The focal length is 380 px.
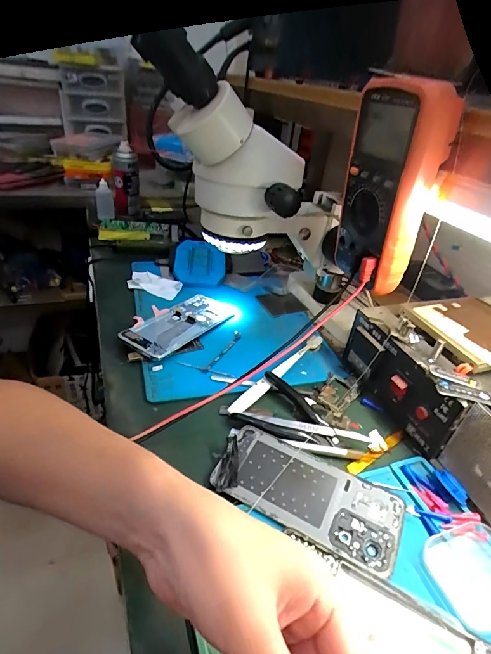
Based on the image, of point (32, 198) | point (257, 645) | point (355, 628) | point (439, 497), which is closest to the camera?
point (257, 645)

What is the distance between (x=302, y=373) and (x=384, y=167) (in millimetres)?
250

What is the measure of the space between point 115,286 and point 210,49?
50.8cm

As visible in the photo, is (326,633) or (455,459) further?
(455,459)

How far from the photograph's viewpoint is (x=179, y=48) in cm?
31.3

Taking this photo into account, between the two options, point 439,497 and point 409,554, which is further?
point 439,497

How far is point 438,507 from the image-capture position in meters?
0.330

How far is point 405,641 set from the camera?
0.249 metres

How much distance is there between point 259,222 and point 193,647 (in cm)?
38.6

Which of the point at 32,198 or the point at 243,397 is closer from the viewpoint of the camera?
the point at 243,397

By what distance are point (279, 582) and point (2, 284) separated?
1018 millimetres

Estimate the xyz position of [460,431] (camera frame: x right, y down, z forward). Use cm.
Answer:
(19.5, 9.5, 34.5)

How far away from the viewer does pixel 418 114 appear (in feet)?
0.935

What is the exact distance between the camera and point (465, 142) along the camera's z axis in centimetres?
31.0

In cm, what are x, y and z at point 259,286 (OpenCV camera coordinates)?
(2.3, -6.8, 64.6)

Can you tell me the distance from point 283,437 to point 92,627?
30.89 inches

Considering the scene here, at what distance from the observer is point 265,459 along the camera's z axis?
0.353m

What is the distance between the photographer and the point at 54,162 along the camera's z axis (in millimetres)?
988

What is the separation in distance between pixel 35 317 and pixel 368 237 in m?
1.297

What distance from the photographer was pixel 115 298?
59.7 cm

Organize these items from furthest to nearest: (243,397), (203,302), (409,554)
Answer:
(203,302), (243,397), (409,554)

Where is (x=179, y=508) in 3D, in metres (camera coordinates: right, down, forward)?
(-0.033, 0.092, 0.193)

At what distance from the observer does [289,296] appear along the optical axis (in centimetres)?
62.6
